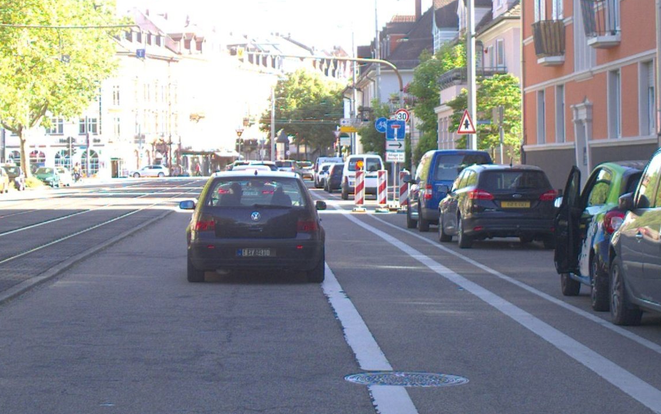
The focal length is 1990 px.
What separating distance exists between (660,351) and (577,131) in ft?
122

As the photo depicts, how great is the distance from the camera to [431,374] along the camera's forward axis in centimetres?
1429

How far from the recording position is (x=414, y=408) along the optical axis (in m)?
12.3

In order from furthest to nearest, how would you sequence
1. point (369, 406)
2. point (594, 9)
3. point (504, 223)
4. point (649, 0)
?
point (594, 9), point (649, 0), point (504, 223), point (369, 406)

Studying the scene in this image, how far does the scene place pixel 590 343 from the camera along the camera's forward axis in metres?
16.8

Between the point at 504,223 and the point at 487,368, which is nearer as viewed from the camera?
the point at 487,368

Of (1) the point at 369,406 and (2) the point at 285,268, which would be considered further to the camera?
(2) the point at 285,268

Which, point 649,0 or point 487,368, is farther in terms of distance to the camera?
point 649,0

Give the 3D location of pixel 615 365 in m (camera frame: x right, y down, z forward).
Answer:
(2.15, 1.18, 15.14)

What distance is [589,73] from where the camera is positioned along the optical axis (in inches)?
1981

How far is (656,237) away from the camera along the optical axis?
17.2m

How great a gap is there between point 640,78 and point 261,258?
849 inches

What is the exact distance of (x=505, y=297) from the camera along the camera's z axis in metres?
22.4

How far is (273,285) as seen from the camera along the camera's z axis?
23997 millimetres

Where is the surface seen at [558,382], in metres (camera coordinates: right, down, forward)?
(1.58, 1.21, 13.90)

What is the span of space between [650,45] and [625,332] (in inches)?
982

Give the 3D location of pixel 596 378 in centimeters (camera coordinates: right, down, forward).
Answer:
(189, 121, 1423)

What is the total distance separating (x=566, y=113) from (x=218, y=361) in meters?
40.6

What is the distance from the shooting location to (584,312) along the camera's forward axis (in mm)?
20490

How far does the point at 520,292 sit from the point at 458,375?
9.49 m

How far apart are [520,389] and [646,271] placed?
4431 millimetres

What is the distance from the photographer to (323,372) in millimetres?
14305

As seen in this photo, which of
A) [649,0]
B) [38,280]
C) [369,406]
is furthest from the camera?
[649,0]
